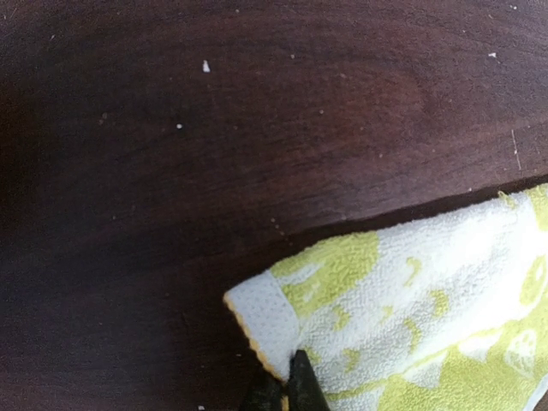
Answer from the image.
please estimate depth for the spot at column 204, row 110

It's about 0.085 meters away.

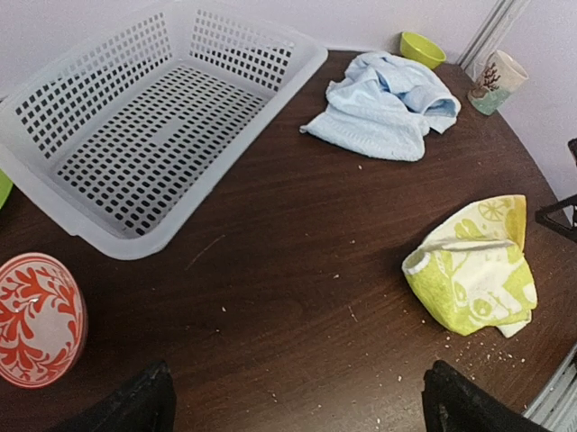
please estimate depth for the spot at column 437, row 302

It's about 0.290 meters away.

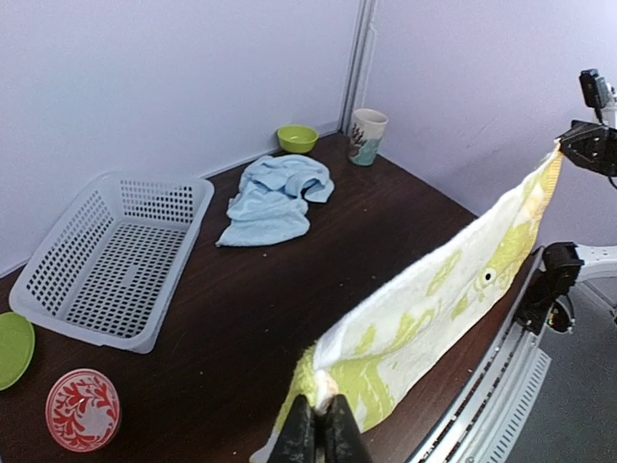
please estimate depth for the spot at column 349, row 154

It's about 0.884 meters away.

